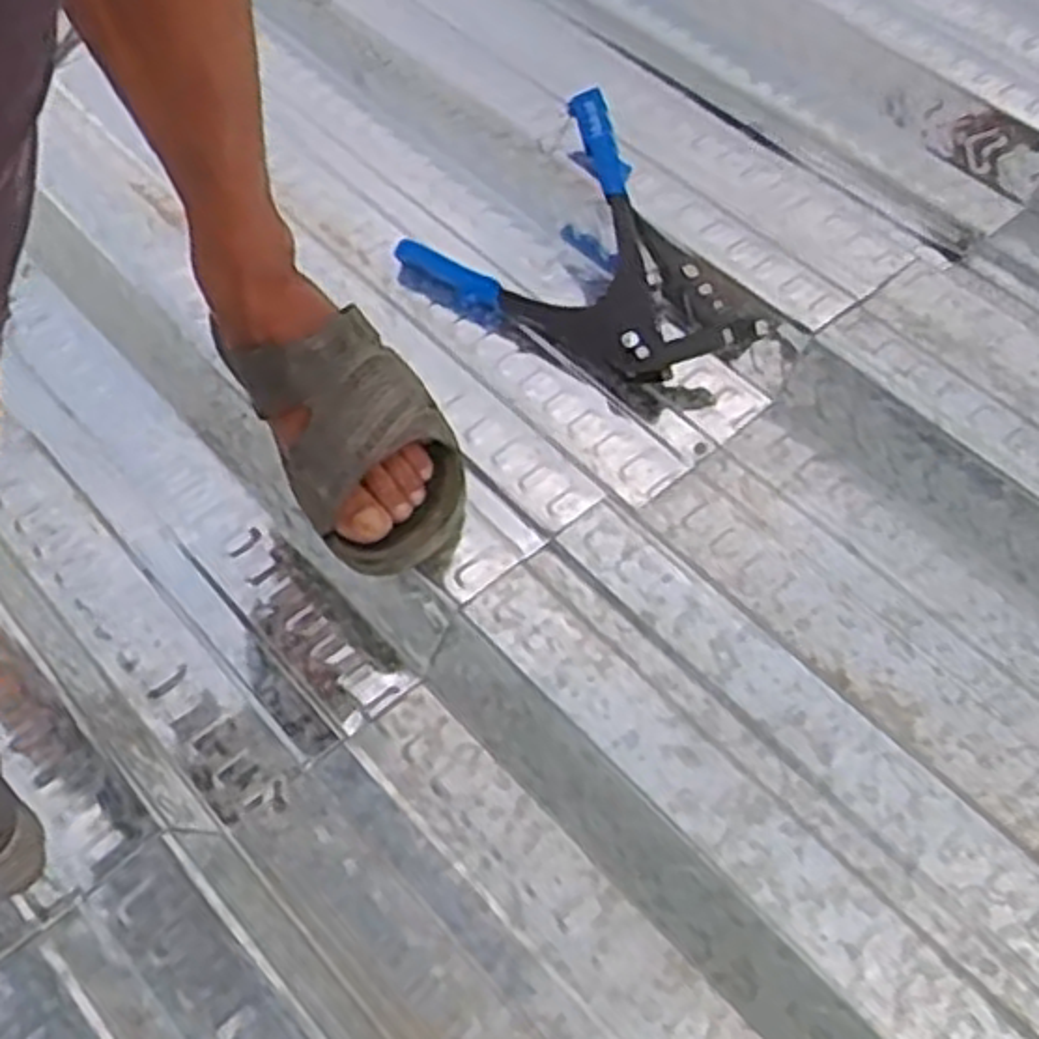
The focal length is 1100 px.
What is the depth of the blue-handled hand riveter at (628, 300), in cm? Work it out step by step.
Edge pixels: (570, 99), (750, 346)
Real size ≈ 23.5 cm
Size in the image = √((750 - 570)² + (346 - 99)²) = 306 px
Distance from the camera = focal length × real size / size in the image = 1100 × 23.5 / 306 = 84.5 cm
